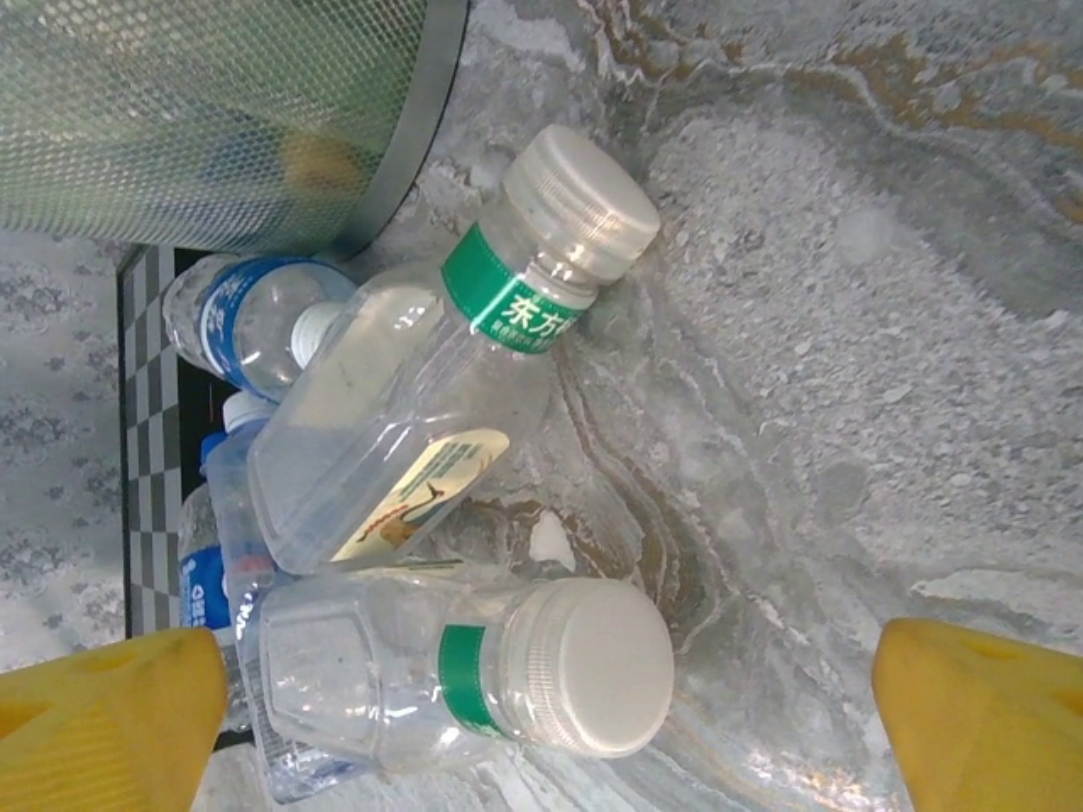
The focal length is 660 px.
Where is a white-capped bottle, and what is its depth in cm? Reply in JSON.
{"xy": [430, 373], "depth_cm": 18.3}
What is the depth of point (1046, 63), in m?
0.117
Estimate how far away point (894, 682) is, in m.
0.089
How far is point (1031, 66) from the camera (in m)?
0.118
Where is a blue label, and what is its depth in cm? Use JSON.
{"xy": [205, 608], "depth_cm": 32.3}
